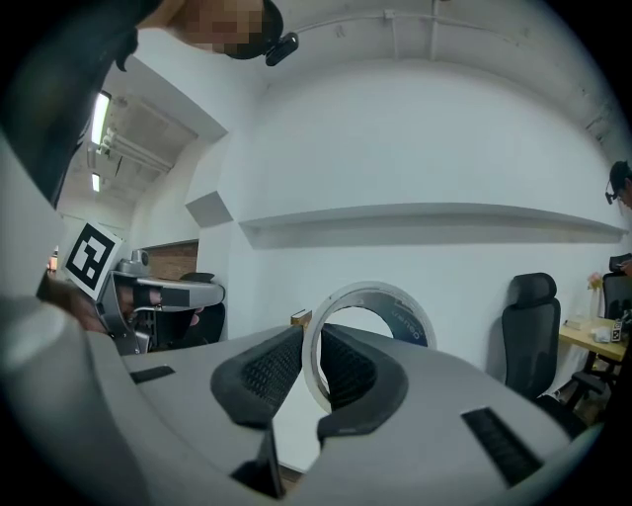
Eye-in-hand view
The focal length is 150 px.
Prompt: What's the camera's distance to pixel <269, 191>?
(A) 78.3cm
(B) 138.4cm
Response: A

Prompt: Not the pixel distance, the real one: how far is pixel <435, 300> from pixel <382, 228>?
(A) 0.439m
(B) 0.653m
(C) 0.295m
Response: A

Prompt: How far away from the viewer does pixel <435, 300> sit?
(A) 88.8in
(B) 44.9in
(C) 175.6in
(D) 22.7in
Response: D

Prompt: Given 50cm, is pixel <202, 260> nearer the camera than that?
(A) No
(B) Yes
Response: A

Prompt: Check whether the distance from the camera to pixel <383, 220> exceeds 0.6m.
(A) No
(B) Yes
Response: B

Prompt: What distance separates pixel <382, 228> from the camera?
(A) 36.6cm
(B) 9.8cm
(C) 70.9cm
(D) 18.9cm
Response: C

